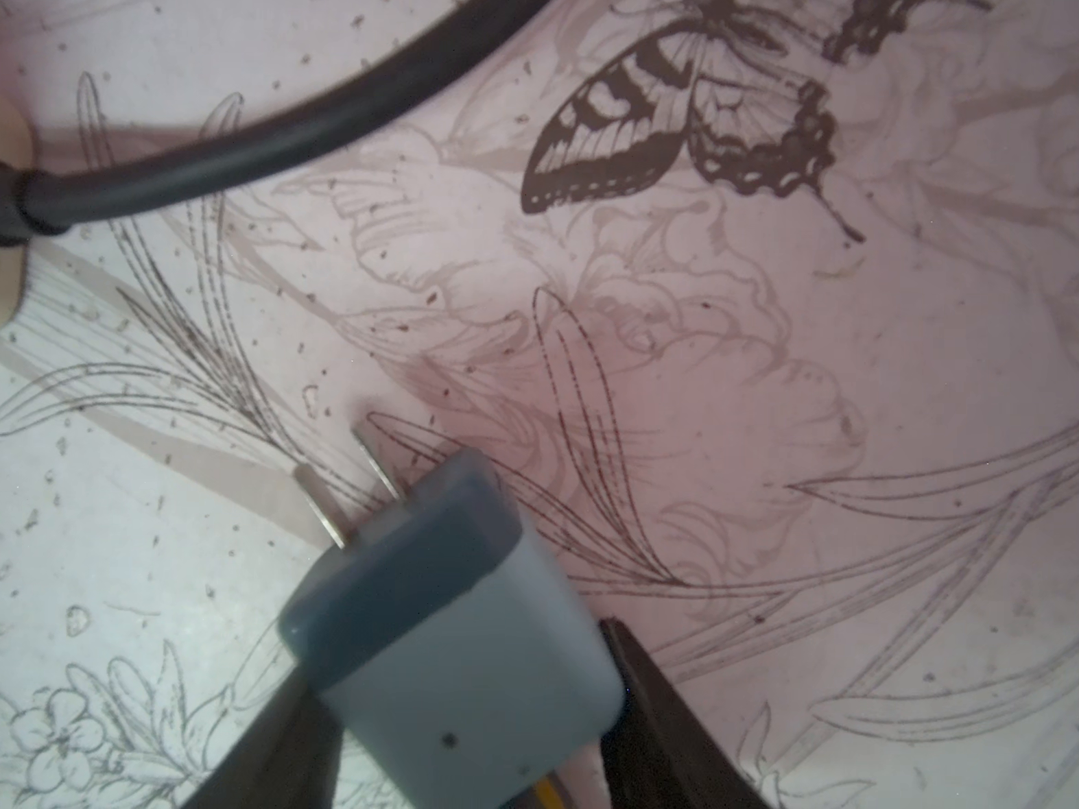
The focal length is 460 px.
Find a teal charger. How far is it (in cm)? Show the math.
Location: (444, 642)
Endpoints: (343, 724), (562, 571)
Span in the image = sqrt((562 - 343)**2 + (724 - 571)**2) = 267 px
True span ~ 4.1 cm
Distance = focal length * true span / span in the image = 460 * 4.1 / 267 = 7.1 cm
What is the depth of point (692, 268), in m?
0.094
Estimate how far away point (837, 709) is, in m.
0.099
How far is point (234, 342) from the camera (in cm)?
9.7
